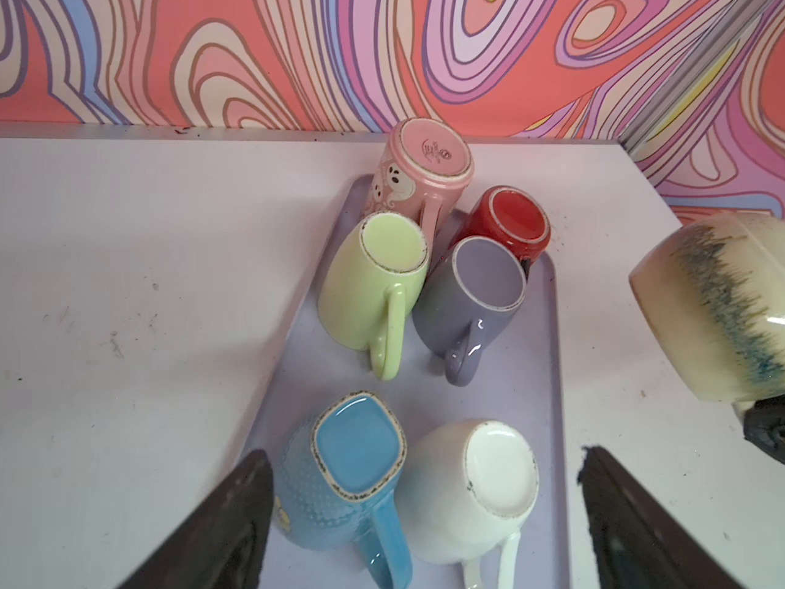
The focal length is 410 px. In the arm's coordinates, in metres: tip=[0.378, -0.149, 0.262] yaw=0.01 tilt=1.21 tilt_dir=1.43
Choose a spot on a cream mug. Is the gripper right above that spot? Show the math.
Cream mug: at (739, 306)
Going straight down, the gripper lands at: (286, 574)
Gap right in the picture ≈ 0.182 m
Gap up in the picture ≈ 0.091 m
Picture right, in the arm's axes = (cos(yaw), sin(yaw)) = (cos(0.01), sin(0.01)) = (1.000, 0.010)
Picture up, in the arm's axes = (-sin(yaw), cos(yaw)) = (-0.010, 1.000)
Move = gap right × picture right + gap up × picture up = 0.182 × (1.000, 0.010) + 0.091 × (-0.010, 1.000) = (0.181, 0.093) m
Target = tip + move = (0.378, -0.149) + (0.181, 0.093) = (0.559, -0.056) m
Distance to move = √(0.181² + 0.093²) = 0.203 m
Lined up (within 0.02 m)? 0.203 ≥ 0.02, so no
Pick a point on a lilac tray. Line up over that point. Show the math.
Lilac tray: at (545, 364)
Going straight down, the gripper lands at: (286, 574)
Gap right in the picture ≈ 0.233 m
Gap up in the picture ≈ 0.170 m
Picture right, in the arm's axes = (cos(yaw), sin(yaw)) = (cos(0.01), sin(0.01)) = (1.000, 0.010)
Picture up, in the arm's axes = (-sin(yaw), cos(yaw)) = (-0.010, 1.000)
Move = gap right × picture right + gap up × picture up = 0.233 × (1.000, 0.010) + 0.170 × (-0.010, 1.000) = (0.231, 0.172) m
Target = tip + move = (0.378, -0.149) + (0.231, 0.172) = (0.609, 0.023) m
Distance to move = √(0.231² + 0.172²) = 0.288 m
Lined up before moving (within 0.02 m)? 0.288 ≥ 0.02, so no
